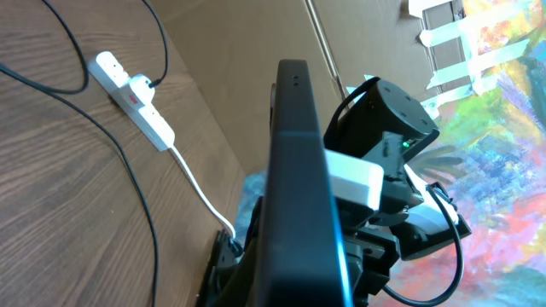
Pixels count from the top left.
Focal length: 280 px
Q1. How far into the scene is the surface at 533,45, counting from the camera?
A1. approx. 34.9 inches

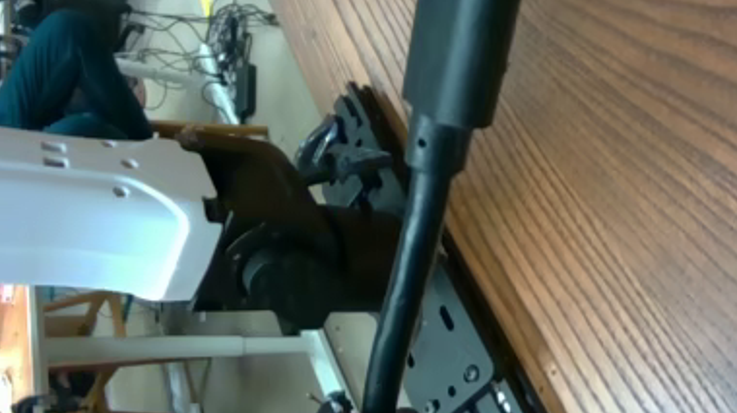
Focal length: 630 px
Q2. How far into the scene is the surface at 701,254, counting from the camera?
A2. approx. 10.8 inches

